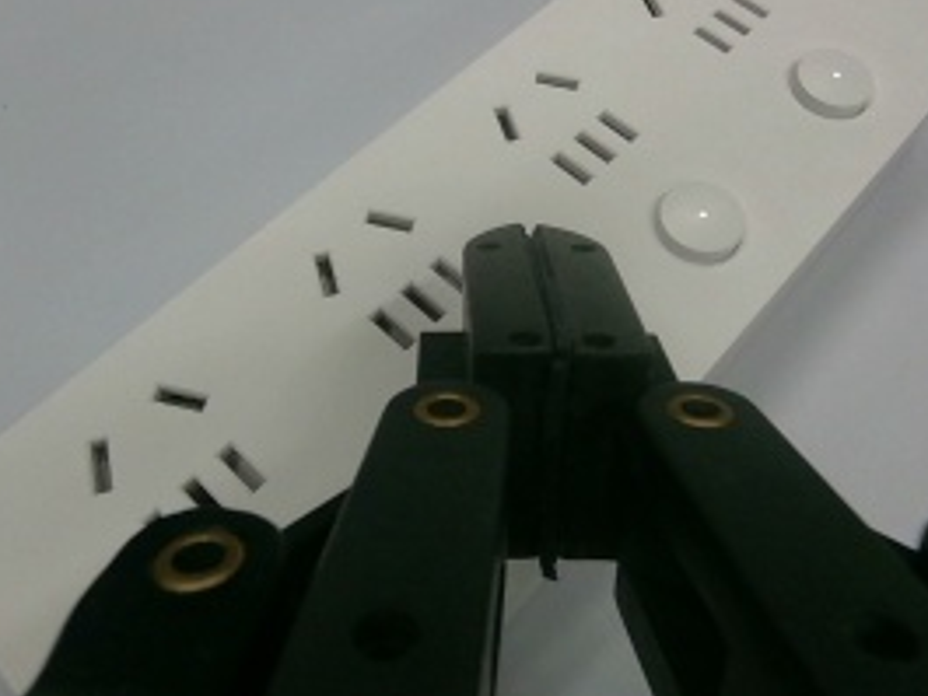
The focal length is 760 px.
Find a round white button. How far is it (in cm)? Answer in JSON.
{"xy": [828, 75], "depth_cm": 14.1}
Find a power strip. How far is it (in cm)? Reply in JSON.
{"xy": [691, 110], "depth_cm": 13.9}
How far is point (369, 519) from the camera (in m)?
0.06
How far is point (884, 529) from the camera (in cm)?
13.6
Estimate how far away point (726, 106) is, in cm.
13.9
